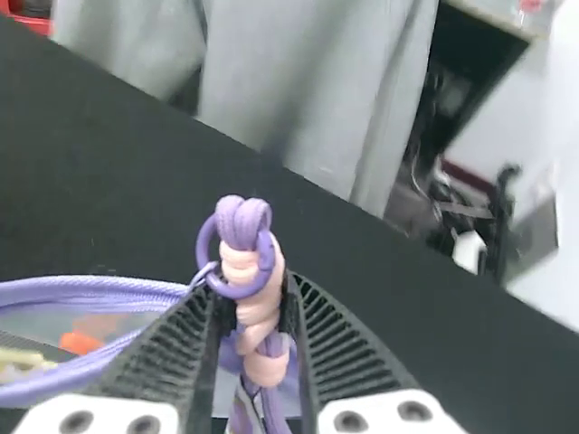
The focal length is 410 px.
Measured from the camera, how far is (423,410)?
7.6 cm

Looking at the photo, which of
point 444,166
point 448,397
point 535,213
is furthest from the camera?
point 444,166

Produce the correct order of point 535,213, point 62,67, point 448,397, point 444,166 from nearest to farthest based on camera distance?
point 448,397 < point 62,67 < point 535,213 < point 444,166

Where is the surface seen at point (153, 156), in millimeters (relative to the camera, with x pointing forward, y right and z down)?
(458, -146, -61)

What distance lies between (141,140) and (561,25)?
1.50m

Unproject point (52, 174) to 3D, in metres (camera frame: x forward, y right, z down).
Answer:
(0.417, -0.235, -0.038)

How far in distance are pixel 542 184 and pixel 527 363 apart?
3.966 feet

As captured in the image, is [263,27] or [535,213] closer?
[263,27]

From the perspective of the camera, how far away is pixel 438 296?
0.42m

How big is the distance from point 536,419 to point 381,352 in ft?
1.21

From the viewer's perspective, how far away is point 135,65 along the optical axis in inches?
23.10

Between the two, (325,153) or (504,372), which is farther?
(325,153)

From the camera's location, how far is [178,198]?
1.407ft

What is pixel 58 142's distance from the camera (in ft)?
1.46

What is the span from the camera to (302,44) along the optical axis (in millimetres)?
555

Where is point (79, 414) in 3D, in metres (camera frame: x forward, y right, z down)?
(0.074, -0.037, 0.036)

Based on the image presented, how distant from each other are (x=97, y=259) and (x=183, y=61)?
34.3 centimetres

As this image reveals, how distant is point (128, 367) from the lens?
0.287ft

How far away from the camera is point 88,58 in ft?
1.89

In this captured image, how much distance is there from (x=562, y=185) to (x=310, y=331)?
1.44m

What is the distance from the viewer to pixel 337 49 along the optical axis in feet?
1.82

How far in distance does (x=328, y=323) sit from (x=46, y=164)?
0.41m
